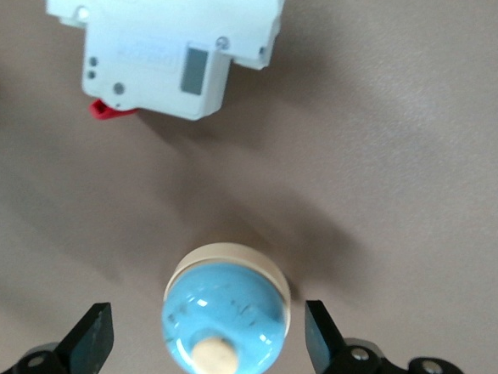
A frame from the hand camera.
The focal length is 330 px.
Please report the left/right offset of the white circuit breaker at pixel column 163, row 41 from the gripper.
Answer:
left by 1.2 centimetres
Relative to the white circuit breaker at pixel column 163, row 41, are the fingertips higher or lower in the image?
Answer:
lower
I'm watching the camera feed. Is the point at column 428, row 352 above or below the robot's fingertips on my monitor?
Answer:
below
